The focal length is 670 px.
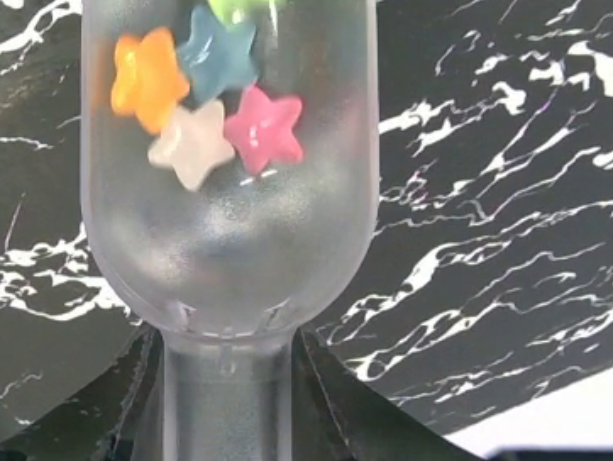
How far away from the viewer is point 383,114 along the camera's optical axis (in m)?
0.296

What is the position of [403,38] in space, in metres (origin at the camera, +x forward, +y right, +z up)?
(0.277, 0.039, 0.078)

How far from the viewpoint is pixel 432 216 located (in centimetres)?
34.6

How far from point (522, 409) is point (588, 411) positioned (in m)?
0.054

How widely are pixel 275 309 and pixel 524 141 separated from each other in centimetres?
25.1

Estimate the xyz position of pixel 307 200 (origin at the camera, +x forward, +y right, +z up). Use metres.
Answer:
(0.118, 0.000, 0.005)

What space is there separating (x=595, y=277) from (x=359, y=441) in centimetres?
38.9

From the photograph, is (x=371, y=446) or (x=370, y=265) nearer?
(x=371, y=446)

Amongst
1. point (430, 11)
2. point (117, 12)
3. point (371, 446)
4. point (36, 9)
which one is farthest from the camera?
point (430, 11)

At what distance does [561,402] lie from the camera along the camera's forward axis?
1.689 feet

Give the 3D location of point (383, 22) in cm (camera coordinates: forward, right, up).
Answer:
(26.9, 3.0, 8.3)

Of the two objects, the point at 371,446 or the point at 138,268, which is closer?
the point at 371,446

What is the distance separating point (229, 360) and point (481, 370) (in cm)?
36.4

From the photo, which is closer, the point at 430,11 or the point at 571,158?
the point at 430,11

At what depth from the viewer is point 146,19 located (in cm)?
11.3

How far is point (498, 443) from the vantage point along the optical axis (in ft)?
1.686

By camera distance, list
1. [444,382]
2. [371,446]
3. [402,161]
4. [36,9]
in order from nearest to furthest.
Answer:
[371,446], [36,9], [402,161], [444,382]

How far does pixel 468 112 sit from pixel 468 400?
23.6 centimetres

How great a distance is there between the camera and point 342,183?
4.76 inches

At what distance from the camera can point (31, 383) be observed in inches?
12.81

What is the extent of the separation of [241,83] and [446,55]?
19.5 cm

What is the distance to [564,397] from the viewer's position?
51.2 centimetres

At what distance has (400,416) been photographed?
0.293 ft
